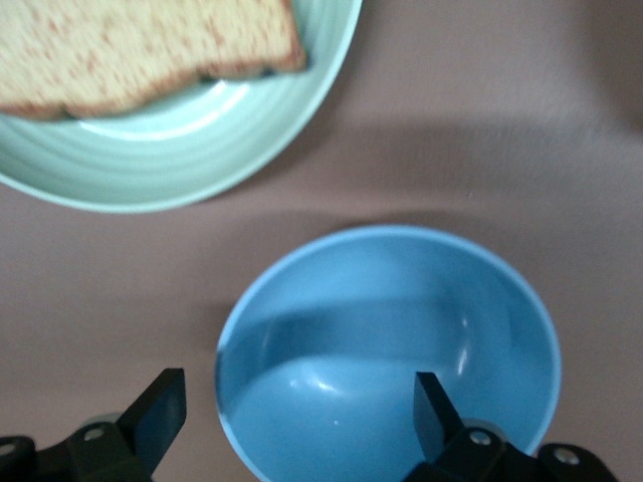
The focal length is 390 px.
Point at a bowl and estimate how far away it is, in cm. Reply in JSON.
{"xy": [402, 341], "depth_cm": 19.8}
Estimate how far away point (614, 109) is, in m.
0.17
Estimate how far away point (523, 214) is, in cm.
18.8
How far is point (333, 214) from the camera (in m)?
0.19
